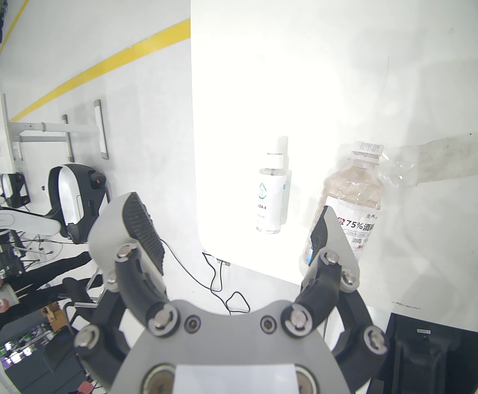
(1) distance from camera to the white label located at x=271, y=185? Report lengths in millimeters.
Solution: 248 mm
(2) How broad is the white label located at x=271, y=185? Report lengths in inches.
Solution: 1.4 in
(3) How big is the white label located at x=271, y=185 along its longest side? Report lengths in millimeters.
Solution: 81 mm
